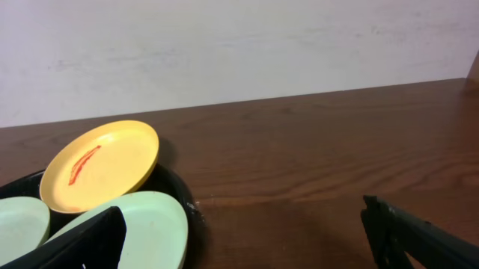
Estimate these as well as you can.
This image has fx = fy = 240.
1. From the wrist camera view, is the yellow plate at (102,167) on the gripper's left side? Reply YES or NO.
YES
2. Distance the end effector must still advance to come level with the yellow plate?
0.262 m
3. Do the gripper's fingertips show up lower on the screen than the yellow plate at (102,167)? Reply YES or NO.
YES
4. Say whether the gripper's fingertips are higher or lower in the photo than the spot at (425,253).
higher
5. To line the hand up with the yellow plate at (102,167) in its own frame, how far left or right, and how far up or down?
0.222 m to the left; 0.142 m down
